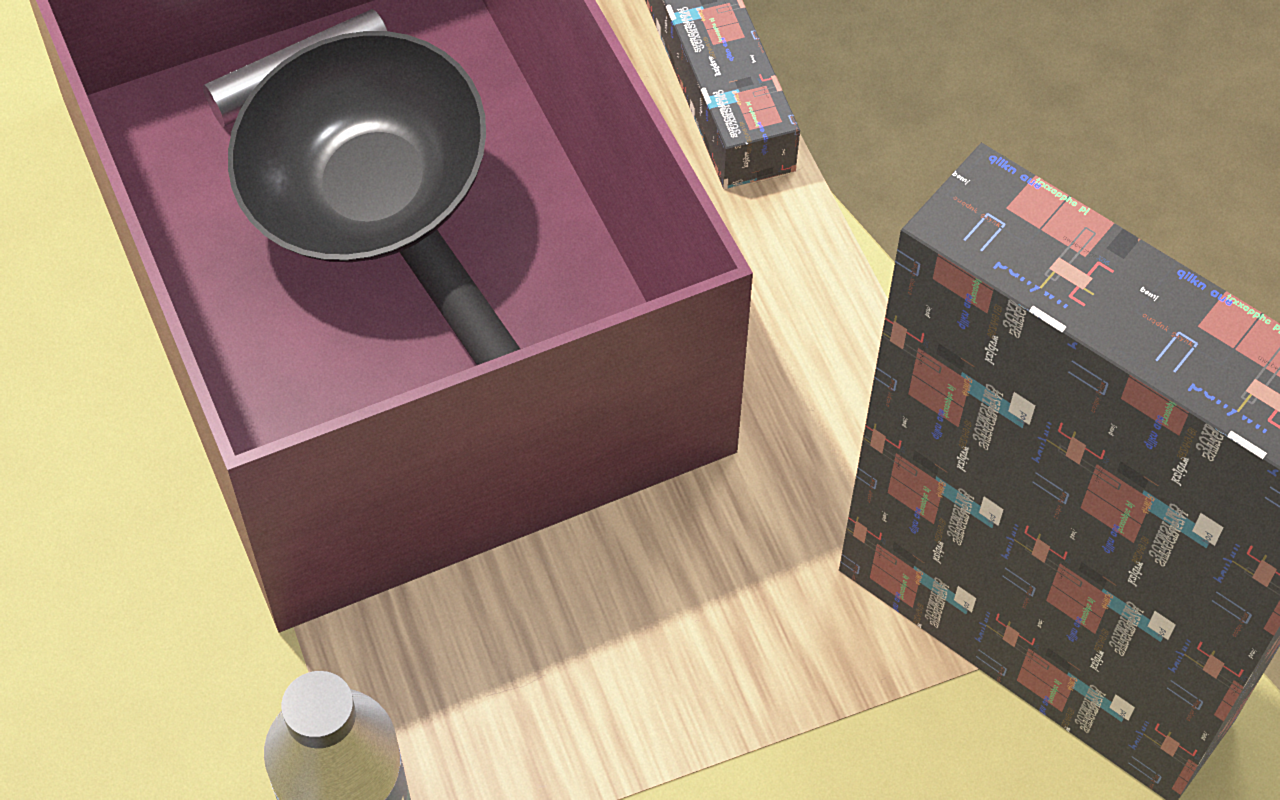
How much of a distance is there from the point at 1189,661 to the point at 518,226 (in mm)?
472

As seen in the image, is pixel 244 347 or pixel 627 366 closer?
pixel 627 366

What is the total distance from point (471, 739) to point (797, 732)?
162 mm

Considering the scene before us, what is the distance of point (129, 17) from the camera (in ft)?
4.172

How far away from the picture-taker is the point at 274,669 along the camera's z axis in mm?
1123

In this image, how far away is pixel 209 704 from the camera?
111.3 centimetres

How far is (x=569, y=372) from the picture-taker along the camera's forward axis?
1045 mm

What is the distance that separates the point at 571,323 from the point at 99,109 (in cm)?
31.7

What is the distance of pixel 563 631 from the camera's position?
3.719 feet

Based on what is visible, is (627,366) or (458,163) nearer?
(627,366)

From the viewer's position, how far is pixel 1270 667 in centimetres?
209.1

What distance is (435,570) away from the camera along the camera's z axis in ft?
3.773

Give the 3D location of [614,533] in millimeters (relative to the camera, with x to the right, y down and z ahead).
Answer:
(-13, 70, 1163)

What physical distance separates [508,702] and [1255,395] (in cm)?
42.8

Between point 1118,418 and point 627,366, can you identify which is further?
point 627,366

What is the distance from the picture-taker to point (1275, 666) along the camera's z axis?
2.092 m

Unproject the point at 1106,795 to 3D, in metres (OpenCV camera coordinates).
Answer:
(0.229, 0.195, 1.090)

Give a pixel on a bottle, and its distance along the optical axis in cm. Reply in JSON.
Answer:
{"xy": [333, 744], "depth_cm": 93.9}
